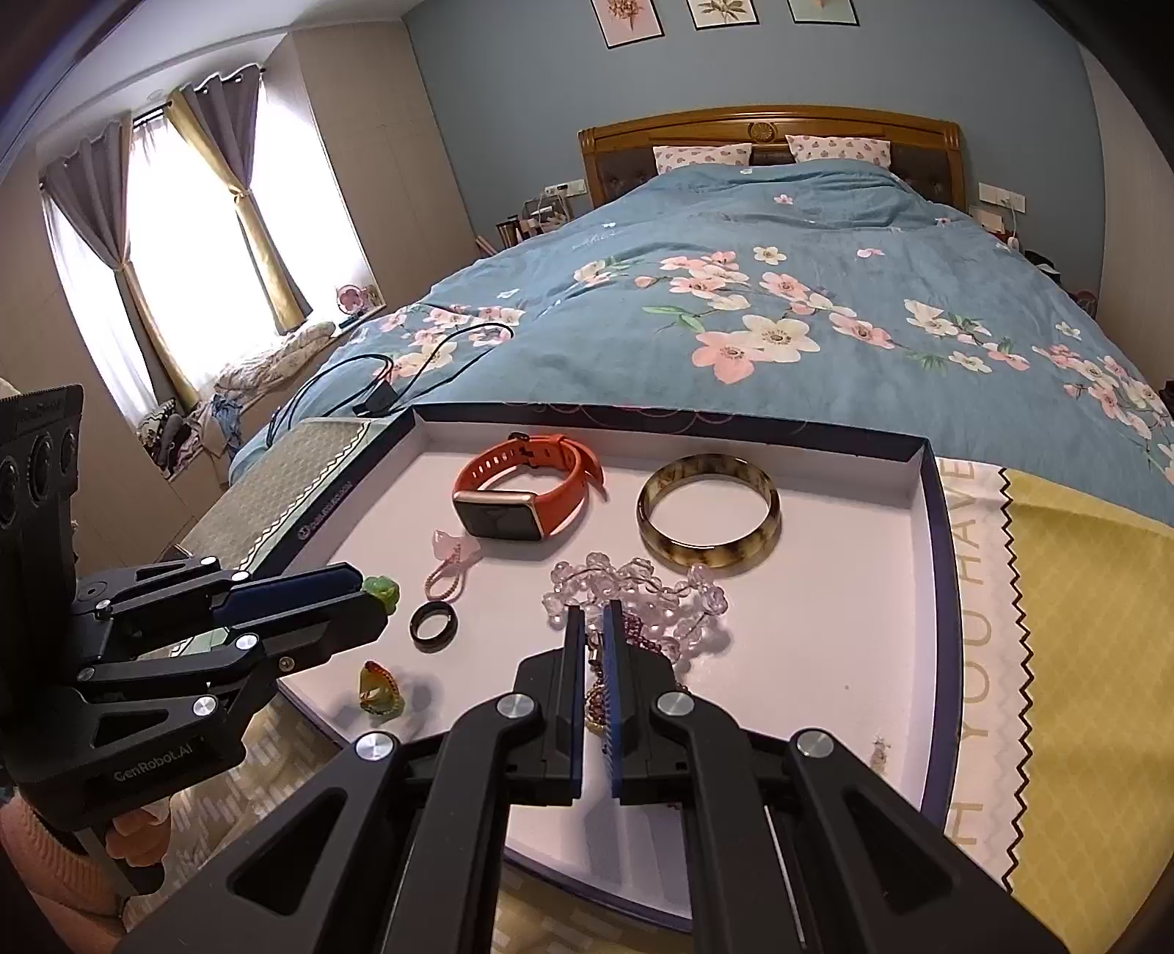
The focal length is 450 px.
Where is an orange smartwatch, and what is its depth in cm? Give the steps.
Pixel: (503, 514)
Edge pixels: (465, 529), (586, 446)
Span in the image = √((586 − 465)² + (529 − 446)²) = 147 px
Physical span ≈ 7.0 cm
Depth = focal length × physical span ÷ span in the image = 450 × 7.0 ÷ 147 = 21.4 cm
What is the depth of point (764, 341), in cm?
41.8
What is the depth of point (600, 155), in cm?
172.3
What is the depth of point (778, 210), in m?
0.989
